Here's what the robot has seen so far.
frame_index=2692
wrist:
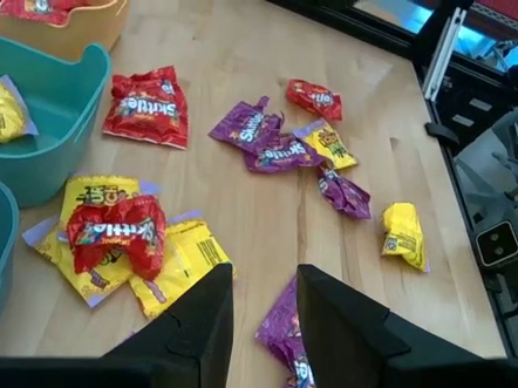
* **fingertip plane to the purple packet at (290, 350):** 14.0 cm
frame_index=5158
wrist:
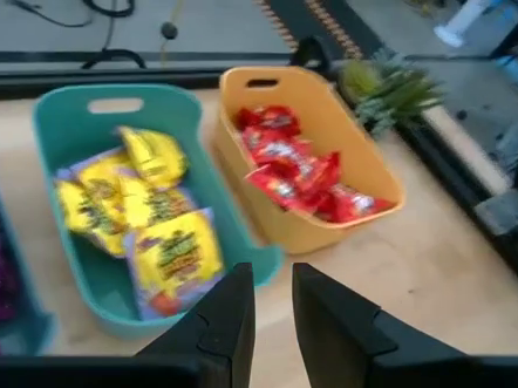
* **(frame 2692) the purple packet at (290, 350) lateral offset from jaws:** Right: 3.0 cm
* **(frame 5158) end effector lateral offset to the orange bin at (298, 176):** Right: 5.2 cm
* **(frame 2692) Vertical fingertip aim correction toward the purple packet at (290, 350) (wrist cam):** Down
